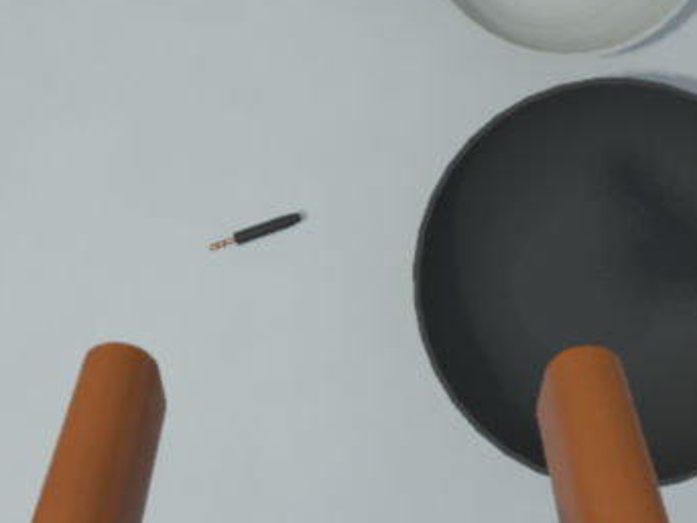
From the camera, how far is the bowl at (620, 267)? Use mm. roughly 431 millimeters
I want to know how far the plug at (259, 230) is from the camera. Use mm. roughly 427 millimeters
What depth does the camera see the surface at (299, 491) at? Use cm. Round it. roughly 43 centimeters
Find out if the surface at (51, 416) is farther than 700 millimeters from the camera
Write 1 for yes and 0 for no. 0
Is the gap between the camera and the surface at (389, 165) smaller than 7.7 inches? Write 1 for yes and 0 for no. 0
